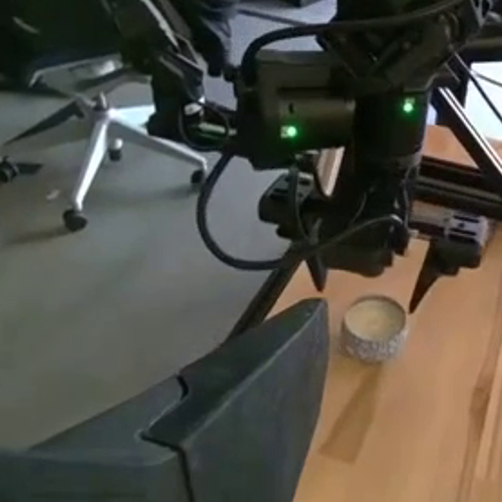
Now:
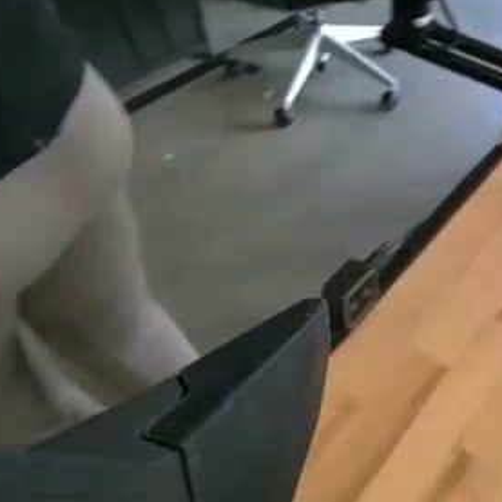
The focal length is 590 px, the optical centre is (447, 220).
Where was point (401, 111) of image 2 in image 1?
[216, 189]
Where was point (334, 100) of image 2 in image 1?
[134, 190]
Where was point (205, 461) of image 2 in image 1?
on the gripper
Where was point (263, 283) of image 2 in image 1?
[73, 422]
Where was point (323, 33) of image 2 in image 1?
[111, 118]
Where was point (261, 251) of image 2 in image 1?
[66, 383]
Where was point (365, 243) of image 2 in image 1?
[194, 345]
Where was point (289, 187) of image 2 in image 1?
[92, 299]
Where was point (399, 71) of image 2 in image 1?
hidden
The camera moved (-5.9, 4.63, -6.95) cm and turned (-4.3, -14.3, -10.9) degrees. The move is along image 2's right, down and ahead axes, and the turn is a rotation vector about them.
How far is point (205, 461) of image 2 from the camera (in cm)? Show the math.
In image 1: it moves with the camera, so can't triangulate
Depth: about 6.1 cm
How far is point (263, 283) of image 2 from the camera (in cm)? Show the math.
In image 1: (73, 422)
Lens distortion: too large to triangulate
Depth: about 161.0 cm
